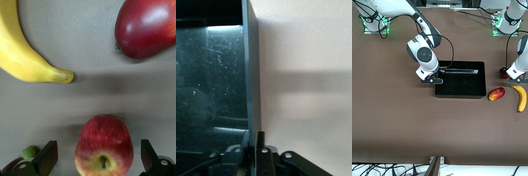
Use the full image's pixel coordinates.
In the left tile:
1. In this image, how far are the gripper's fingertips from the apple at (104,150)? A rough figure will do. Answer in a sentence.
The separation between the fingertips and the apple at (104,150) measures 2 cm.
